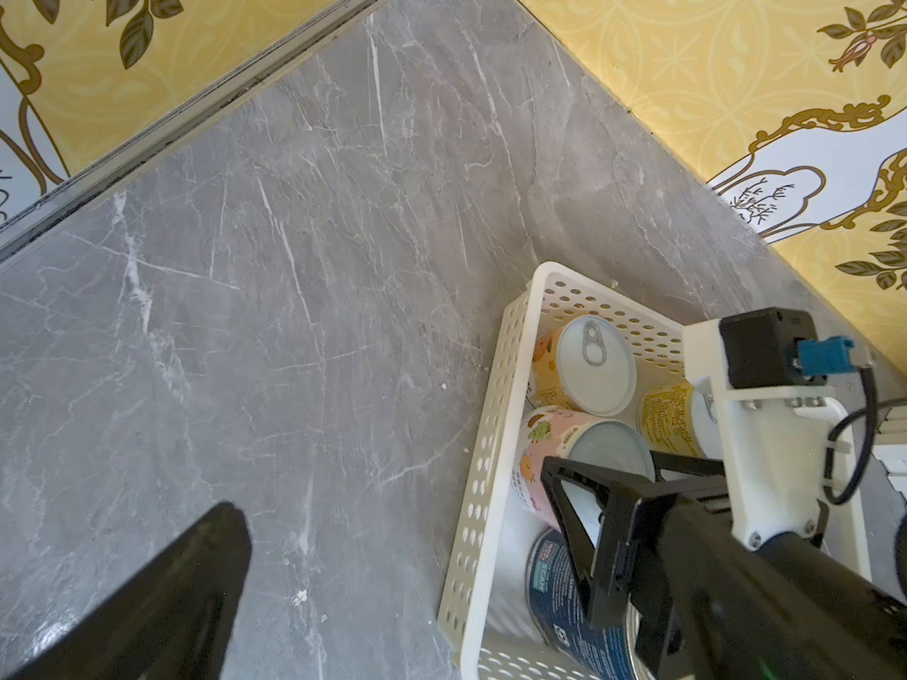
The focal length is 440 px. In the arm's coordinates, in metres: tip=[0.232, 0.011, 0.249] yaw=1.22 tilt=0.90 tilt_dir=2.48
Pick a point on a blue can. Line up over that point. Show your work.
Blue can: at (601, 652)
Spot straight below the gripper: (323, 485)
Offset right in the picture ≈ 0.156 m
Offset up in the picture ≈ -0.083 m
Picture right, in the arm's axes = (cos(yaw), sin(yaw)) = (cos(1.22), sin(1.22)) = (0.344, 0.939)
Picture up, in the arm's axes = (-sin(yaw), cos(yaw)) = (-0.939, 0.344)
Move = offset right × picture right + offset up × picture up = 0.156 × (0.344, 0.939) + (-0.083) × (-0.939, 0.344) = (0.132, 0.118) m
New position = tip + move = (0.232, 0.011) + (0.132, 0.118) = (0.364, 0.129) m
Distance to move = √(0.132² + 0.118²) = 0.177 m
Lined up to begin with (within 0.02 m)? 0.177 ≥ 0.02, so no
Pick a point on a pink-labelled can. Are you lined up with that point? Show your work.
Pink-labelled can: at (575, 435)
Spot straight below the gripper: (323, 485)
Offset right in the picture ≈ 0.152 m
Offset up in the picture ≈ 0.029 m
Picture right, in the arm's axes = (cos(yaw), sin(yaw)) = (cos(1.22), sin(1.22)) = (0.344, 0.939)
Picture up, in the arm's axes = (-sin(yaw), cos(yaw)) = (-0.939, 0.344)
Move = offset right × picture right + offset up × picture up = 0.152 × (0.344, 0.939) + 0.029 × (-0.939, 0.344) = (0.025, 0.153) m
New position = tip + move = (0.232, 0.011) + (0.025, 0.153) = (0.257, 0.164) m
Distance to move = √(0.025² + 0.153²) = 0.155 m
Lined up (within 0.02 m)? 0.155 ≥ 0.02, so no
